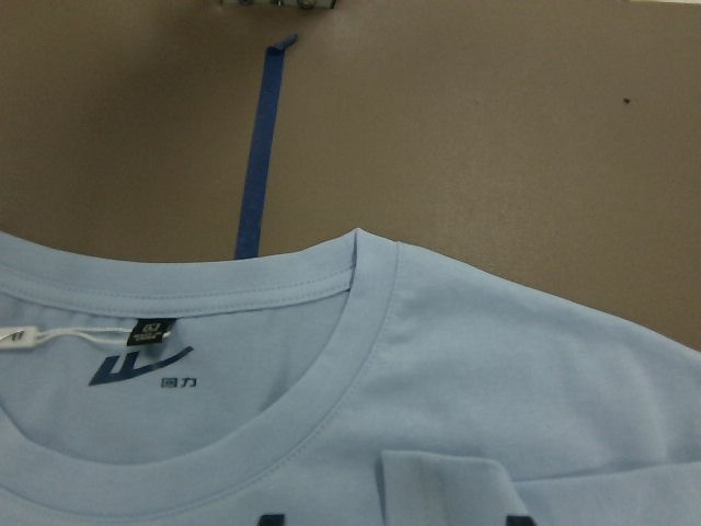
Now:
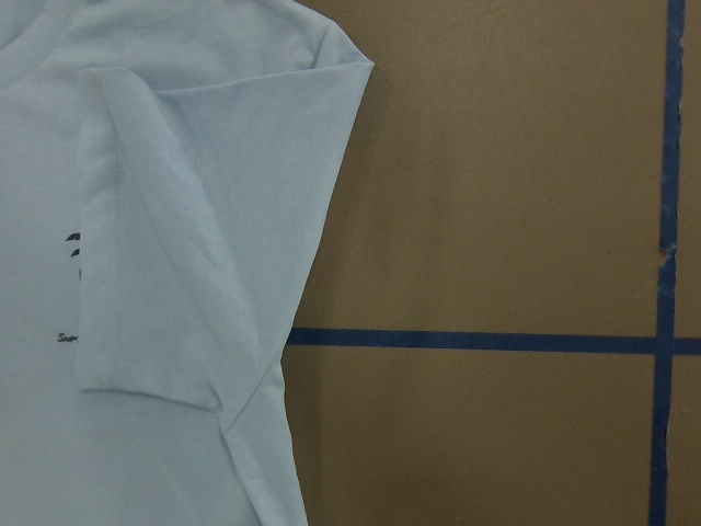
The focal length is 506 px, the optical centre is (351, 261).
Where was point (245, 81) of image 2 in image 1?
[638, 464]
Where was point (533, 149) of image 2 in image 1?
out of view
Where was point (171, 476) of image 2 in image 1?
out of view
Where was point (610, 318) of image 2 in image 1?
out of view
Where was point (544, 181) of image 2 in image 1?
out of view
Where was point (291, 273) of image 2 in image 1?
out of view
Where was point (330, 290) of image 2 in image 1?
out of view
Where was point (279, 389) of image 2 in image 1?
out of view
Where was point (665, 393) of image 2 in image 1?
out of view
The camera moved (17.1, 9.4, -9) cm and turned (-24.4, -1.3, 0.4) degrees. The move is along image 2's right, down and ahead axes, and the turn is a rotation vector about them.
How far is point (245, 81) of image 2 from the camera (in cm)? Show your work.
Match in image 1: (638, 464)
Lens distortion: small
Corrected for the turn = (638, 464) rotated by (24.4, 1.3, -0.4) degrees = (633, 238)
Parallax in x = 633 − 245 = 388 px
Pixels from centre = 633 − 351 = 282 px
Depth = (focal length × move right − pixels from centre × move ahead) ÷ parallax = (506 × 17.1 − 282 × (-9)) ÷ 388 = (8652.6 − (-2538)) ÷ 388 = 11190.6 ÷ 388 = 28.8 cm
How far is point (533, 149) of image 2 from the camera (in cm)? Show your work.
Match in image 1: out of view, so can't triangulate
Estimated depth ≈ 28.8 cm
